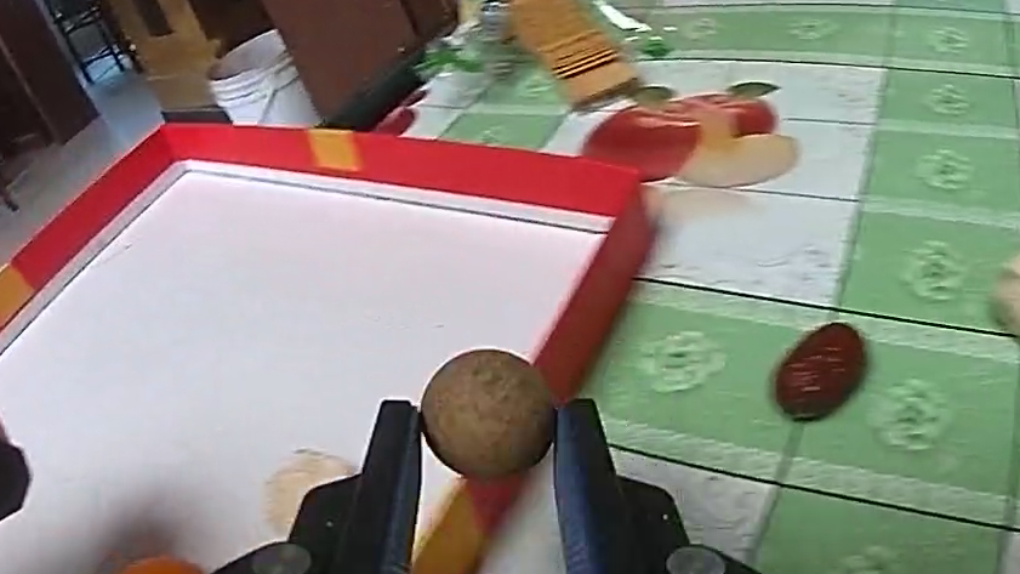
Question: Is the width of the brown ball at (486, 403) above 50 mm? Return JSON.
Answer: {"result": false}

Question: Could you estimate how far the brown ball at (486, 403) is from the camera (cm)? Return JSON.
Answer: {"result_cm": 10.9}

